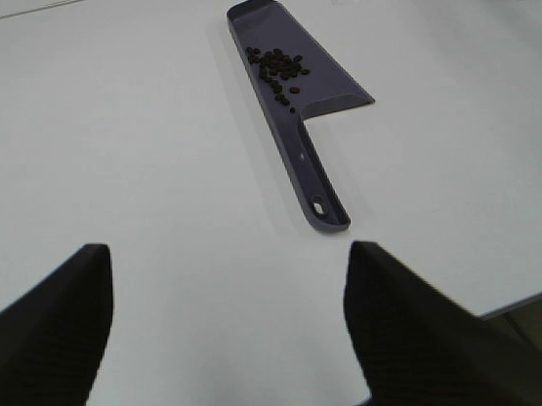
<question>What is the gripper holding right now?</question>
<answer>Nothing</answer>
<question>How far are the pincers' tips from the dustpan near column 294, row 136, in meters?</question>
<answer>About 0.378 meters.</answer>
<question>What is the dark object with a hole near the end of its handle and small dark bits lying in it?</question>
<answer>A dustpan or scoop</answer>
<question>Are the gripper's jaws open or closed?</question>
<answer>The gripper is open, with its two fingers spread apart.</answer>
